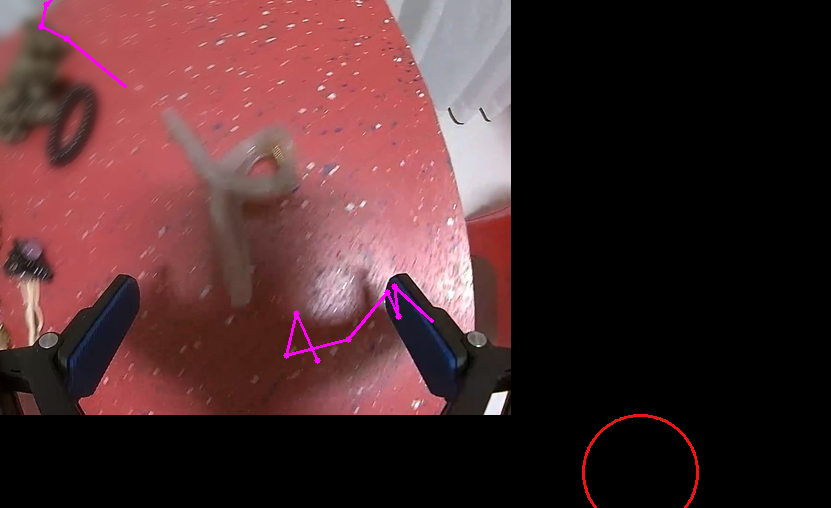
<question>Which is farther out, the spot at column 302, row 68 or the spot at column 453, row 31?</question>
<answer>the spot at column 453, row 31</answer>
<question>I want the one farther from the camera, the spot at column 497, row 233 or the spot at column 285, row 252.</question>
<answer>the spot at column 497, row 233</answer>
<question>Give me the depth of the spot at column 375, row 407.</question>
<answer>4.9 inches</answer>
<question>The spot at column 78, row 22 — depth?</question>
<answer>8.5 inches</answer>
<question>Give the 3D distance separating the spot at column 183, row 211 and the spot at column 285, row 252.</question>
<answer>2.3 inches</answer>
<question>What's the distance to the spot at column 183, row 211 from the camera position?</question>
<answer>6.3 inches</answer>
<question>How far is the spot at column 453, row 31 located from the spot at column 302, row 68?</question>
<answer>17.5 inches</answer>
